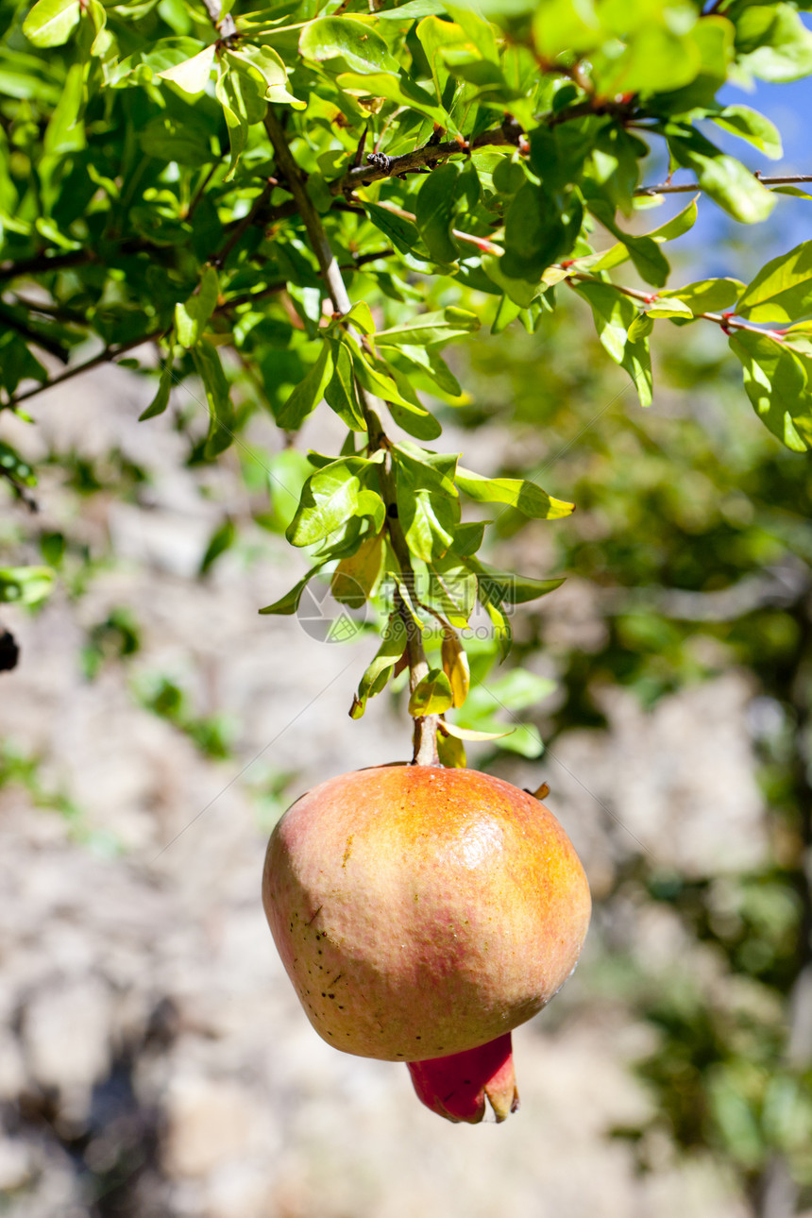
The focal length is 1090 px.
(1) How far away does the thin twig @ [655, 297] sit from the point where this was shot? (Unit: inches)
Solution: 11.2 in from the camera.
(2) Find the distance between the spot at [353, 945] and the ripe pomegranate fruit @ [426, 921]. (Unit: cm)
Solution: I get 1.9 cm.
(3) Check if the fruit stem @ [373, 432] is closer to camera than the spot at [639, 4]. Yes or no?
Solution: No.
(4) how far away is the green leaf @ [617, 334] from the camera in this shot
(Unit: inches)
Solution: Estimated at 11.1 in.
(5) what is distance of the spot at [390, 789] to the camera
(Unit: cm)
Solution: Around 28.4 cm.
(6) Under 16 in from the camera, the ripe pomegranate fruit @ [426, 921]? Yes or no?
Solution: Yes.
